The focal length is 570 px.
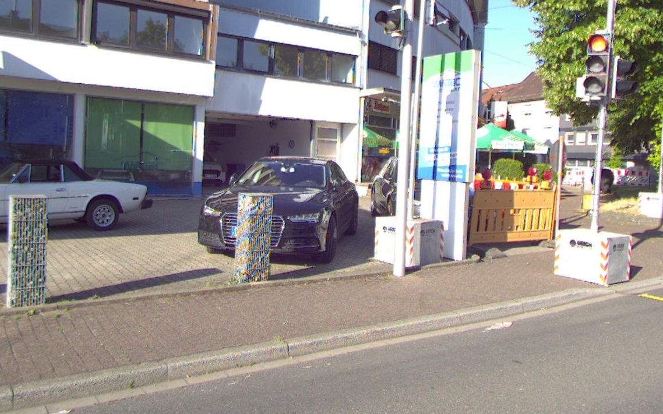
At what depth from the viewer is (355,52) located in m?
21.2

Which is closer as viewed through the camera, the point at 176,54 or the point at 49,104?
the point at 49,104

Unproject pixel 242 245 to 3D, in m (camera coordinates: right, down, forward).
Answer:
(-1.01, 0.41, 6.42)

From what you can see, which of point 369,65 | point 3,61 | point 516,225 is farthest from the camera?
point 369,65

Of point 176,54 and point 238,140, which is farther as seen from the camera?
point 238,140

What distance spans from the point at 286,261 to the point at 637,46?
1422 cm

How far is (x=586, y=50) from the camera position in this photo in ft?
25.8

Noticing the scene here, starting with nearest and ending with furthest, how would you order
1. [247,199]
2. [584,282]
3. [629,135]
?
[247,199] < [584,282] < [629,135]

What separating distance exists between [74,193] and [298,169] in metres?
4.16

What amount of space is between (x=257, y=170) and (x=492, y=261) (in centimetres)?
418

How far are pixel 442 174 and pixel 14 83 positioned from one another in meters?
12.1

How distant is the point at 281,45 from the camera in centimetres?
2333

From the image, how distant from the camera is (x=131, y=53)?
51.6 feet

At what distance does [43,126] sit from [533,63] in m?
14.5

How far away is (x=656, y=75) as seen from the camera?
55.3 feet

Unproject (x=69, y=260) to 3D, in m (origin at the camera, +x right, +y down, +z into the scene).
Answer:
(-3.34, 0.66, 7.17)

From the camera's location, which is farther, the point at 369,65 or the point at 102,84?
the point at 369,65

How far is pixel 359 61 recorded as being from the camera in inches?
841

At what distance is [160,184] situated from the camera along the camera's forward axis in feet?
57.1

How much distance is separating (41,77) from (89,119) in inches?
65.4

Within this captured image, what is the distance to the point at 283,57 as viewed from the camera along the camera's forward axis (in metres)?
23.7

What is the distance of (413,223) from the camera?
26.7 ft

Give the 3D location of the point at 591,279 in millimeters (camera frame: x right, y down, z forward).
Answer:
(3448, 912, 7946)
